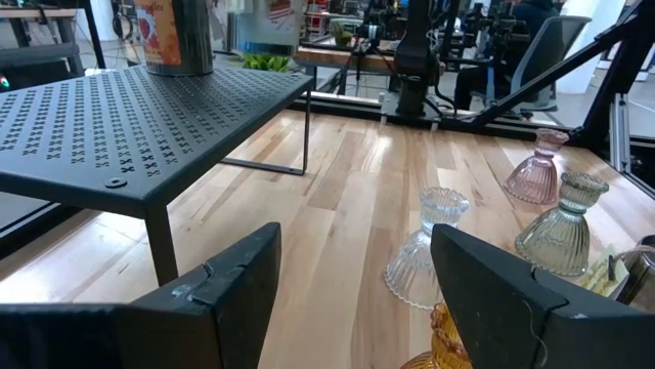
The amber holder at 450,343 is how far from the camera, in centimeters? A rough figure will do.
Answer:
16 cm
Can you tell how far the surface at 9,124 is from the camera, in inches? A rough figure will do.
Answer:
9 in
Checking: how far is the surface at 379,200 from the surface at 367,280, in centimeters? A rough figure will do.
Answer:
15 cm
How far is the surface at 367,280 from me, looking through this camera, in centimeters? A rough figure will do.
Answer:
32 cm
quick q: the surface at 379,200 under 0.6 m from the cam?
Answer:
yes
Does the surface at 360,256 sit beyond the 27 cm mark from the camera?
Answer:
yes
